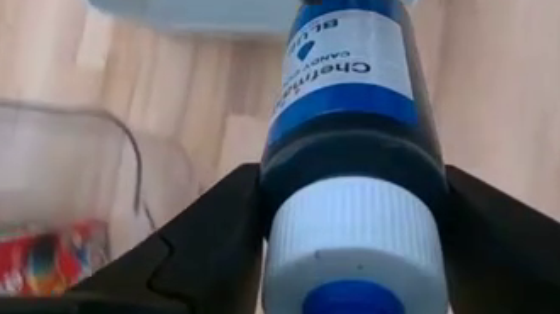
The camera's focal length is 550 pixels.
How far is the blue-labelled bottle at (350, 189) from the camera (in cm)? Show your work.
True size ≈ 3.0 cm
Edges: (262, 192), (447, 187)
Apparent size = √((447 − 262)² + (192 − 187)²) = 185 px
Distance from the camera = focal length × true size ÷ apparent size = 550 × 3.0 ÷ 185 = 8.9 cm
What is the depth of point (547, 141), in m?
0.347
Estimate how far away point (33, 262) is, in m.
0.294
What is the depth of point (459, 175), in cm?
9.8
